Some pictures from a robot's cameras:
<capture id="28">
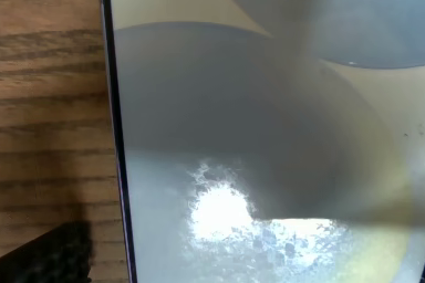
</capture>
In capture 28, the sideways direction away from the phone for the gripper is left.
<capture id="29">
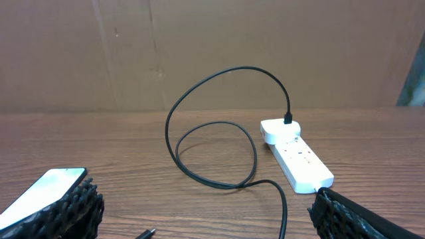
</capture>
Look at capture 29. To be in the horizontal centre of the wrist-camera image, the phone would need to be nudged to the right.
